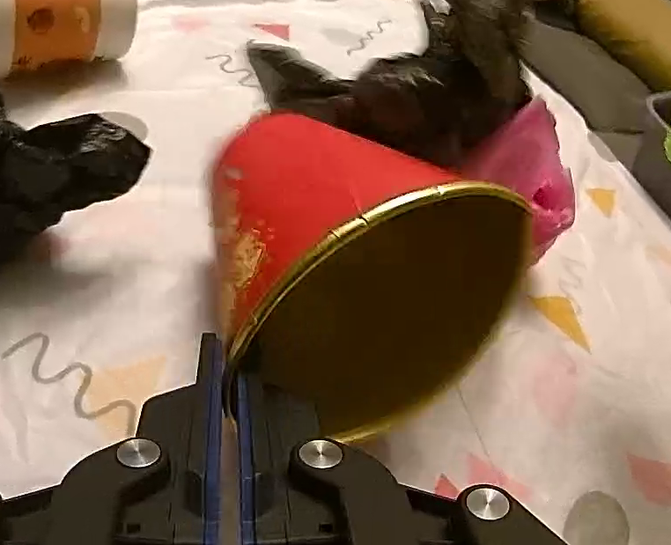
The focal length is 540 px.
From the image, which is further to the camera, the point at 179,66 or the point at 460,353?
the point at 179,66

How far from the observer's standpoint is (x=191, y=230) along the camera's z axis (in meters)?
0.18

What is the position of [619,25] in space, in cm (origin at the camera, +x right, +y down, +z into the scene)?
(95.9, -74.5, 142.8)

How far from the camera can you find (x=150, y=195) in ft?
0.62

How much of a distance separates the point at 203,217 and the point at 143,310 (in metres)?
0.05

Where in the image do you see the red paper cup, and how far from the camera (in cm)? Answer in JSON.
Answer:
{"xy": [307, 195], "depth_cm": 10.9}

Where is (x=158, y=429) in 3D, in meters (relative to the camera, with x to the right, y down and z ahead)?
(-0.029, 0.027, 0.084)

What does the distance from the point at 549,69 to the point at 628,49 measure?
0.46 meters

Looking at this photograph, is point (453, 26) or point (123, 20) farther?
point (123, 20)

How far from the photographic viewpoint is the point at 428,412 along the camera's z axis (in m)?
0.16

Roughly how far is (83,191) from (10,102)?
110 millimetres

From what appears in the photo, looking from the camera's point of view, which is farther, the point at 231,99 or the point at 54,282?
the point at 231,99

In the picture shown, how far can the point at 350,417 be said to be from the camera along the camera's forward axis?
0.13 metres

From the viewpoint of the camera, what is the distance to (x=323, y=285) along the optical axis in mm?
146

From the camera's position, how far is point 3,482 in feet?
0.36

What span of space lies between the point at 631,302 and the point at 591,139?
0.15m

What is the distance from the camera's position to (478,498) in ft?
0.23

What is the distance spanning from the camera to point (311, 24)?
13.11 inches
